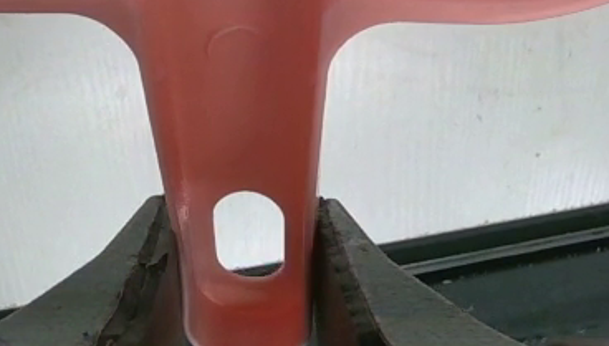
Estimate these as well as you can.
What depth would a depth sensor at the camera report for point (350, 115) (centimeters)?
~35.3 cm.
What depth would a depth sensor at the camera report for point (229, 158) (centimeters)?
~10.9 cm.
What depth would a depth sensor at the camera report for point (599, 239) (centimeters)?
~45.8 cm.
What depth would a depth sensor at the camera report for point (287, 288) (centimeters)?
~12.4 cm.
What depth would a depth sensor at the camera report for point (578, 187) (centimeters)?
~42.5 cm.
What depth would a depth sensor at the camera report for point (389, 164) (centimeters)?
~37.5 cm.
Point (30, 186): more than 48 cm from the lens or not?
No.
